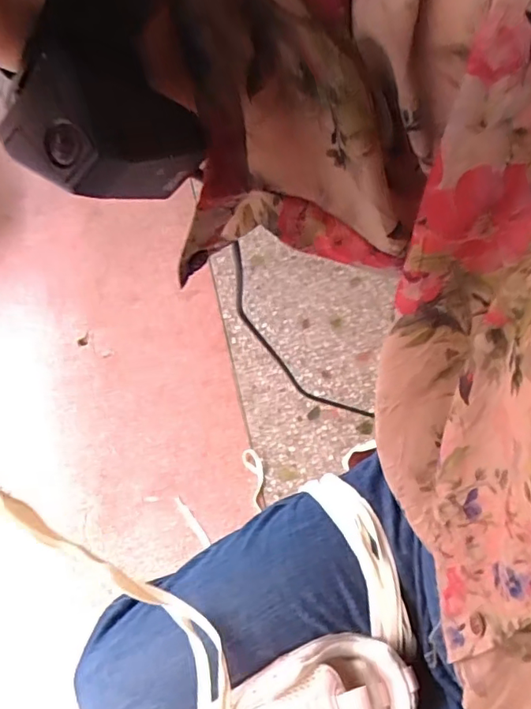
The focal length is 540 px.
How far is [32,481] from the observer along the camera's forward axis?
0.97m

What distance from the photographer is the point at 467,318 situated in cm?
27.3

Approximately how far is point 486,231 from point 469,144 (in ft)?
0.14

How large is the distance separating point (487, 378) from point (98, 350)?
0.97 metres

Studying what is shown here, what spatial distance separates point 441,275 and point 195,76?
13.9 centimetres

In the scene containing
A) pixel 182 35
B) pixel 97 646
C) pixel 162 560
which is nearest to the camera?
pixel 182 35

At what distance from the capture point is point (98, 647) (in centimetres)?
40.6

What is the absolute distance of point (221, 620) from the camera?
38.4cm

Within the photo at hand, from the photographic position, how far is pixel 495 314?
23.9cm

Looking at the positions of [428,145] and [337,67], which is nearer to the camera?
[337,67]

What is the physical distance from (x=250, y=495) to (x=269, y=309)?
40.2 cm

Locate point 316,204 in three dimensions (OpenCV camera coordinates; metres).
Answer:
(0.026, -0.072, 0.265)

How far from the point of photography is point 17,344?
3.791 feet

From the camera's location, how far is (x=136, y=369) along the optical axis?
3.579 ft

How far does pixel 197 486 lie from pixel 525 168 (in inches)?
32.04

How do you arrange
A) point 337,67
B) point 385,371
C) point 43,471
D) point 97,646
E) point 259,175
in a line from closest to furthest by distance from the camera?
point 337,67
point 259,175
point 385,371
point 97,646
point 43,471

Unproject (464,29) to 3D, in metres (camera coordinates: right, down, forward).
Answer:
(0.076, -0.123, 0.206)

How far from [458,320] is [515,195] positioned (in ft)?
0.23

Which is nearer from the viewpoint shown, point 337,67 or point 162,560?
point 337,67

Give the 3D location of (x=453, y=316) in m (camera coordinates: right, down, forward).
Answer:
(0.098, -0.019, 0.273)

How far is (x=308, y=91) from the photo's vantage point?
0.23 meters

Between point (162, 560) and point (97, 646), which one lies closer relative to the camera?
point (97, 646)

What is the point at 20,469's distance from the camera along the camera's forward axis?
39.02 inches
